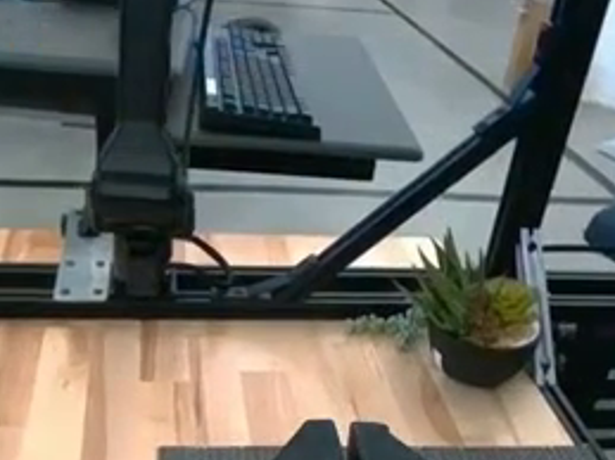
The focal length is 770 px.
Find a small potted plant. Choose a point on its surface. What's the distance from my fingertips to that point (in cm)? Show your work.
Where the fingertips would meet: pixel (343, 454), depth ≈ 11.0 cm
Small potted plant: pixel (480, 314), depth ≈ 67.3 cm
Ahead = object depth - fingertip depth = 67.3 - 11.0 = 56.3 cm
Right of the fingertips ≈ 17.2 cm
Down from the fingertips ≈ -2.5 cm
Straight-line distance = √(ahead² + right² + down²) = √(56.3² + 17.2² + (-2.5)²) = 58.9 cm
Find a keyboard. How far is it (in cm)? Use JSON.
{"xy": [252, 100], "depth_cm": 104.9}
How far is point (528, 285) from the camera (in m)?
0.700
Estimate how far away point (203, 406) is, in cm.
64.0
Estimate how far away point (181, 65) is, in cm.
100.9
